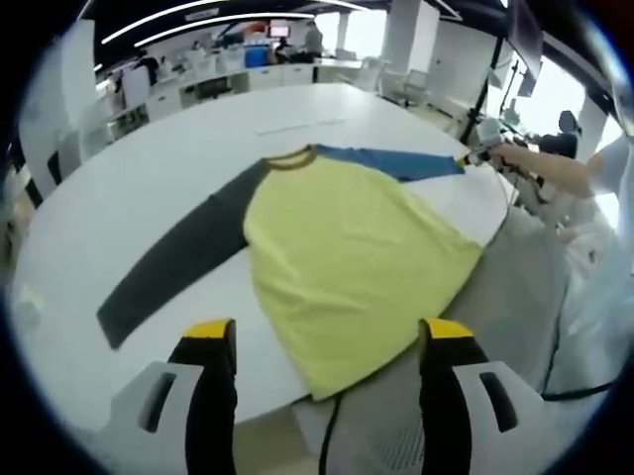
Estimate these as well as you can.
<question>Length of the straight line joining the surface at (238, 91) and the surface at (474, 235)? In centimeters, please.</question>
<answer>around 296.8 cm</answer>
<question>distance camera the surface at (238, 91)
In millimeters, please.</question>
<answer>around 2143 mm</answer>
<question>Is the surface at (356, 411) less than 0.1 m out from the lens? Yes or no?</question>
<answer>no</answer>
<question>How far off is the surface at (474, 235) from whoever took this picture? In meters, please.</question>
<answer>around 0.357 m</answer>
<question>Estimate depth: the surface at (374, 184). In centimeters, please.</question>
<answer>around 41.5 cm</answer>
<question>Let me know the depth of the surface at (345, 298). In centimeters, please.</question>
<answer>around 26.0 cm</answer>
